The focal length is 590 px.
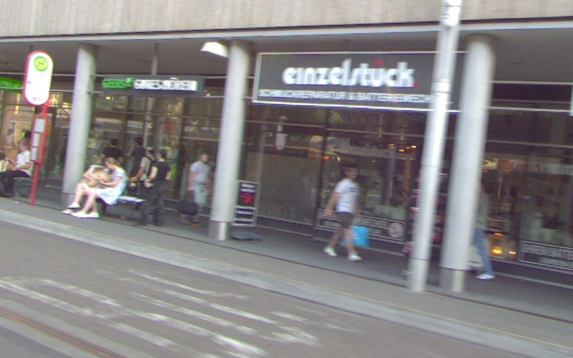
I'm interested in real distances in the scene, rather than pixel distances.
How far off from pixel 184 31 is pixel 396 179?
22.1 feet

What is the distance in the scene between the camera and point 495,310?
7.42 meters

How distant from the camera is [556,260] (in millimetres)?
10603

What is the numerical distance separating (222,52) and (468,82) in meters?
5.34

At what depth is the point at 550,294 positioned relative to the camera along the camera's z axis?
30.7ft

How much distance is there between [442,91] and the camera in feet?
27.0

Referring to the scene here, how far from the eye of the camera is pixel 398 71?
9626 millimetres

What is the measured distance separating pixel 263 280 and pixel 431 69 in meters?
4.15

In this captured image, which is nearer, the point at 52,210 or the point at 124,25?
the point at 124,25

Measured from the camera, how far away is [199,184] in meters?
14.3

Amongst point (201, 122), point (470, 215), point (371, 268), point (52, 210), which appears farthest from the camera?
point (201, 122)

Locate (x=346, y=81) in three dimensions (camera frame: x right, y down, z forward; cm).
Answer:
(107, -164, 1033)

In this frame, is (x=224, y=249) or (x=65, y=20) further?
(x=65, y=20)

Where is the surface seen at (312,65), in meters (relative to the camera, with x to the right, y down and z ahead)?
(0.49, -1.99, 10.85)

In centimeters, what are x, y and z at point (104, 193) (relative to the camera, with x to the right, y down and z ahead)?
(-379, 30, 1354)

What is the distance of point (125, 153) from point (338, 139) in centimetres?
775

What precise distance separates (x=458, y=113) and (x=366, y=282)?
2.89 m

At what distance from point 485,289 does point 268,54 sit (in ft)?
19.2

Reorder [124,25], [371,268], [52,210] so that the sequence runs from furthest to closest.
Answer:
[52,210]
[124,25]
[371,268]

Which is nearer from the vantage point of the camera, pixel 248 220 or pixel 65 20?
pixel 248 220

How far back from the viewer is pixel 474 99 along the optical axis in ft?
28.2

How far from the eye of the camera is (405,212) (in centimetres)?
1289

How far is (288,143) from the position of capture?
20918mm
